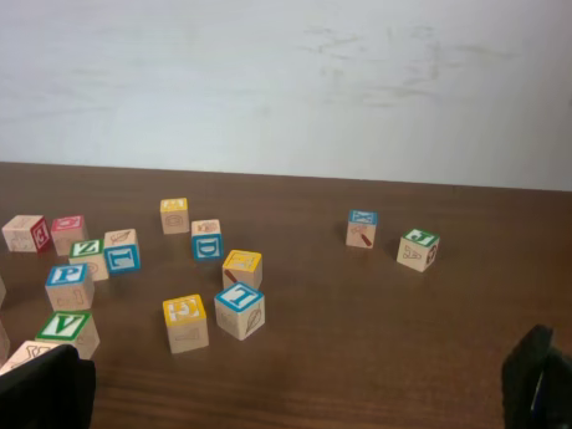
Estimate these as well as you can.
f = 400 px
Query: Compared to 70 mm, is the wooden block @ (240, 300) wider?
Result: Nope
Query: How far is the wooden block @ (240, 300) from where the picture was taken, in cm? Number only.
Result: 33.3
